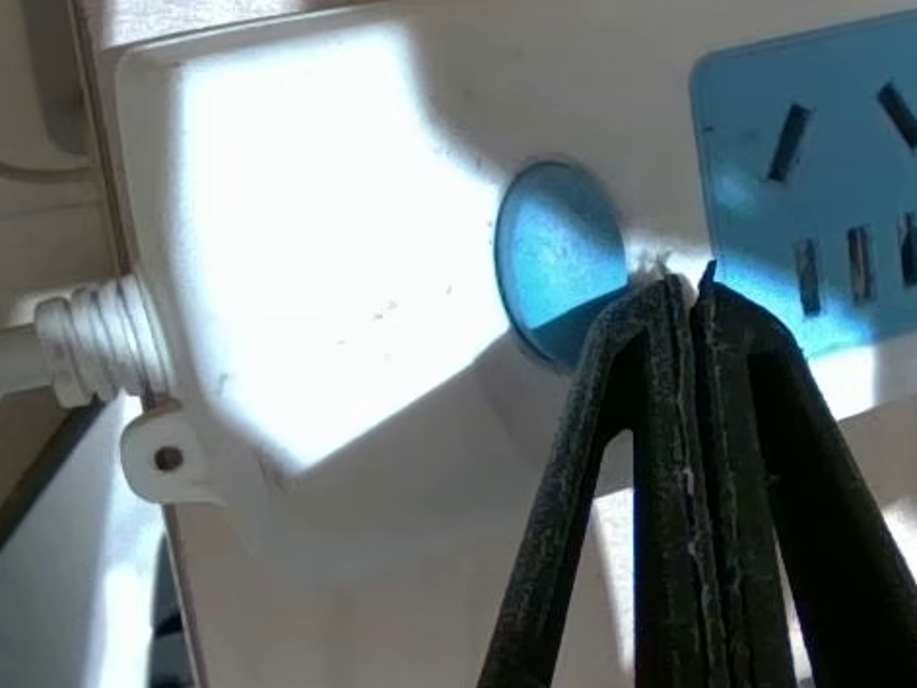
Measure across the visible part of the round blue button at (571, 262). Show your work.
Real size ≈ 1.4 cm
Edges: (496, 281), (626, 249)
Size in the image = √((626 - 496)² + (281 - 249)²) = 134 px
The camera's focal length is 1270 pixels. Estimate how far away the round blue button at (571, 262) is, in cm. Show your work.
Depth = focal length · real size / size in the image = 1270 · 1.4 / 134 = 13.3 cm
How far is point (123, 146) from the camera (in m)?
0.124
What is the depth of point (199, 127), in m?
0.120
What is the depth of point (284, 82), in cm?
12.2
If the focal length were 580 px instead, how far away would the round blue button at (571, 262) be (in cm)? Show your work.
Depth = focal length · real size / size in the image = 580 · 1.4 / 134 = 6.1 cm
